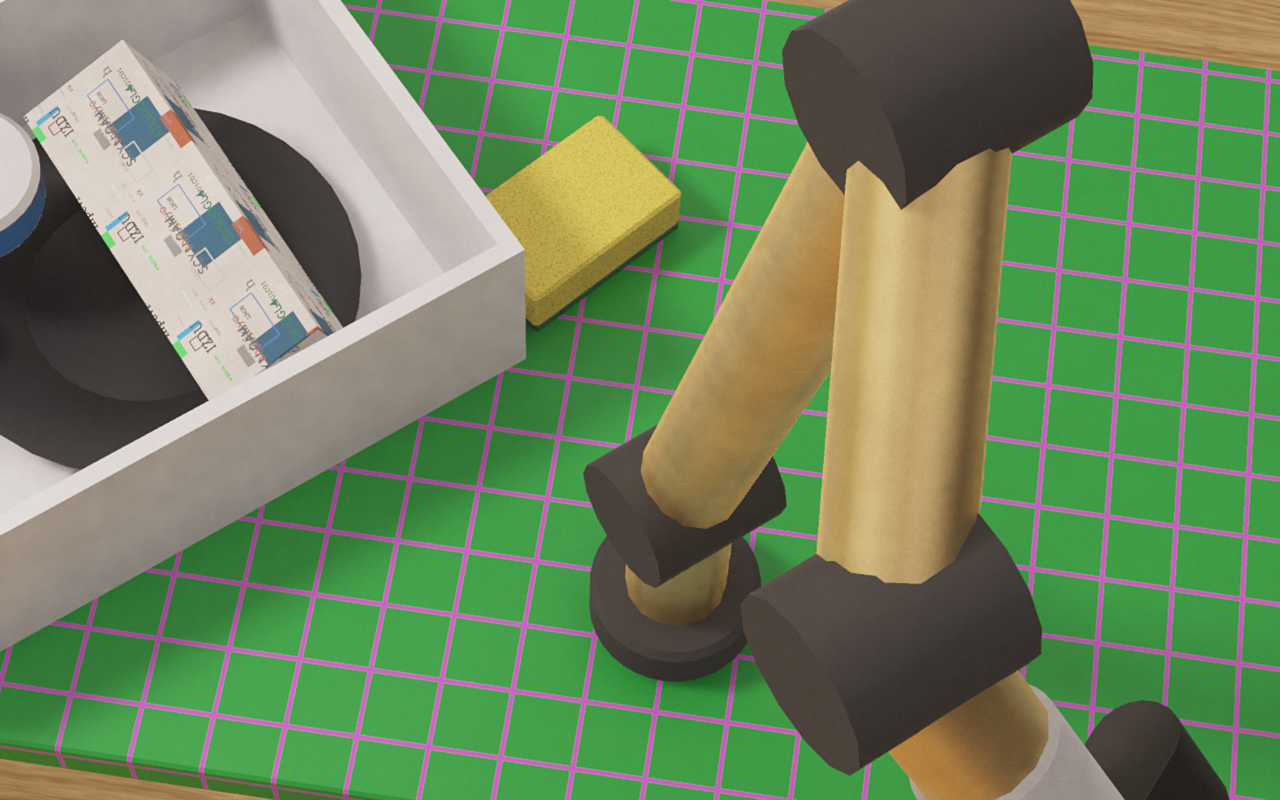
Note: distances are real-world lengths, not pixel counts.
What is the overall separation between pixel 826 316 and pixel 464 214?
0.483 meters

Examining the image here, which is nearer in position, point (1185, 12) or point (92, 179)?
point (92, 179)

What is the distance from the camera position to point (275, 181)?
1645 mm

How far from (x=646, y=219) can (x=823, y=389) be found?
139 millimetres

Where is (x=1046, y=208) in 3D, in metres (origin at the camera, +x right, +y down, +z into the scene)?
(0.239, -0.113, 1.669)

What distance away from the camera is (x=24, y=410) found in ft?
5.151

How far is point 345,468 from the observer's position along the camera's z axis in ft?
5.170

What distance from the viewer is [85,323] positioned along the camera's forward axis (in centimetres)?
160.6

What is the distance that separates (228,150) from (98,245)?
0.094 meters

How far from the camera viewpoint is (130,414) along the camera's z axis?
1576 millimetres

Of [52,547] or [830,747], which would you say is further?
[52,547]

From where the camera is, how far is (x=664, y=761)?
1500mm

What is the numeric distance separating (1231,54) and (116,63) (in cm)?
155.2

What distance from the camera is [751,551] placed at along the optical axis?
1.524 meters

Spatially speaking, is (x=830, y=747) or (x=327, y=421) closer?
(x=830, y=747)

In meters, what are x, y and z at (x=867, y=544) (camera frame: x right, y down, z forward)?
(0.075, 0.048, 0.934)

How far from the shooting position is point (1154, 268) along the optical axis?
165.2 centimetres
